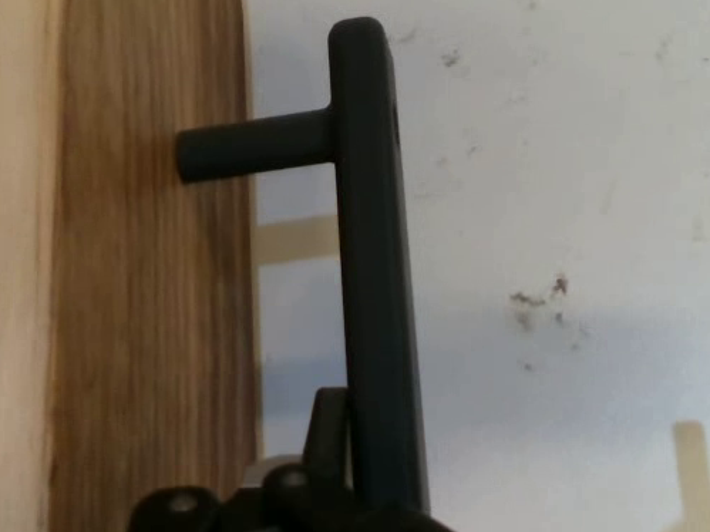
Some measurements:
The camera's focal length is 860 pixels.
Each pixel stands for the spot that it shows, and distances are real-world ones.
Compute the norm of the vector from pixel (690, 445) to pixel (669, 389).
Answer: Approximately 1.6 cm
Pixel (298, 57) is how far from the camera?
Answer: Approximately 29.6 cm
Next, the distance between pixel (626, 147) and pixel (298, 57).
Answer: Approximately 11.4 cm
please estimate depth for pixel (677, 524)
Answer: Approximately 22.6 cm
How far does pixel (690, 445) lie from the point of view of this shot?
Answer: Approximately 23.0 cm
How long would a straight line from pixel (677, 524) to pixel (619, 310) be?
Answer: Approximately 5.9 cm
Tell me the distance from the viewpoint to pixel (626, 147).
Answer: Approximately 25.7 cm
